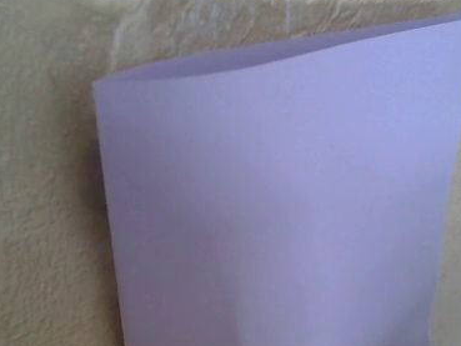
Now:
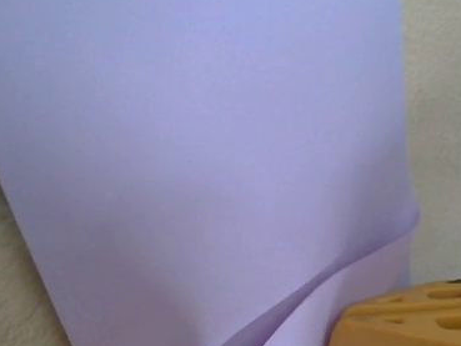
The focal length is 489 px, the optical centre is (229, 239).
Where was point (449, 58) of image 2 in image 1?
out of view
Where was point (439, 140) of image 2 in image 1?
out of view
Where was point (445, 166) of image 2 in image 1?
out of view
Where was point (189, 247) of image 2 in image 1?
out of view
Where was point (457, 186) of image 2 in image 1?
out of view
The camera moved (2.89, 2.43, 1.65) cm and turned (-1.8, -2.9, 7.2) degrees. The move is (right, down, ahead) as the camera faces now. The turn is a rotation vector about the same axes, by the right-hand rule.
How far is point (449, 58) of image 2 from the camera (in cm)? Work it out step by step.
Match in image 1: out of view, so can't triangulate
Estimated depth ≈ 13.3 cm
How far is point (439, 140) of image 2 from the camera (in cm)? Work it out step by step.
Match in image 1: out of view, so can't triangulate
Estimated depth ≈ 14.0 cm
